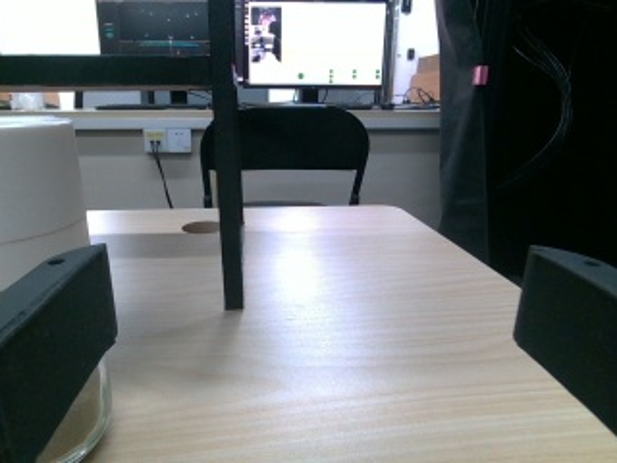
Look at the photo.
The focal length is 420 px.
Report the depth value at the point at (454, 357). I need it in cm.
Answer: Approximately 25.5 cm
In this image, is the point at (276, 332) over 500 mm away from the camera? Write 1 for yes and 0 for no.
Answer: 0
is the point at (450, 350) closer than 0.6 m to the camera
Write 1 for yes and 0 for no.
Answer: 1
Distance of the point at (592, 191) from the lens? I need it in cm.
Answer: Approximately 121.5 cm
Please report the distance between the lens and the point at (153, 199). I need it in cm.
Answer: Approximately 151.2 cm
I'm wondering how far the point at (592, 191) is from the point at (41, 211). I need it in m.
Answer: Approximately 1.386 m
